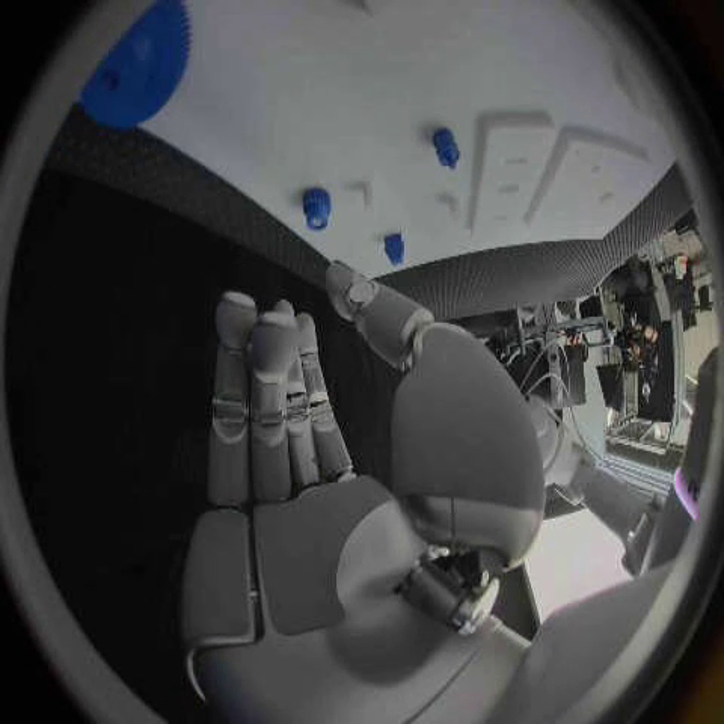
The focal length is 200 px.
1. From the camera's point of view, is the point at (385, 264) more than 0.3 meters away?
No.
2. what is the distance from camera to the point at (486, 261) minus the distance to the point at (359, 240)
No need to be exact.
Along the optical axis, the point at (486, 261) is offset behind the point at (359, 240) by 0.05 meters.
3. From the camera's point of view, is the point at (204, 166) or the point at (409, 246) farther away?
From the camera's viewpoint, the farther of the point at (409, 246) and the point at (204, 166) is the point at (409, 246).
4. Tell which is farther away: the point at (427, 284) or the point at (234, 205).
Comparing the point at (427, 284) with the point at (234, 205), the object at greater depth is the point at (427, 284).
